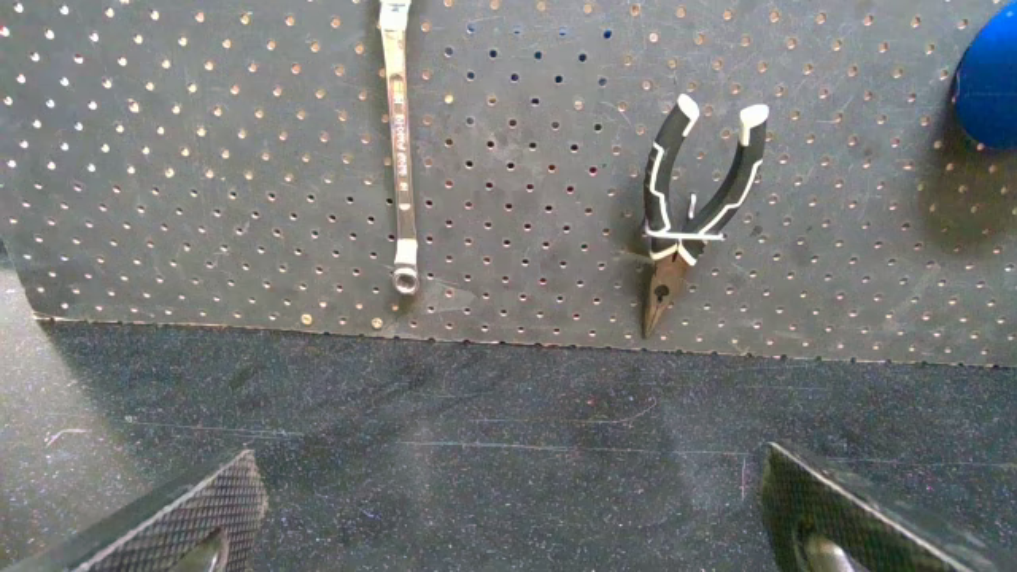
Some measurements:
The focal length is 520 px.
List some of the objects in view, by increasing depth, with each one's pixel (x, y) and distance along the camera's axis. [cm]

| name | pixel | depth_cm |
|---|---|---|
| metal wrench | [399, 129] | 30.5 |
| black and white pliers | [676, 245] | 31.1 |
| black perforated pegboard | [188, 162] | 32.9 |

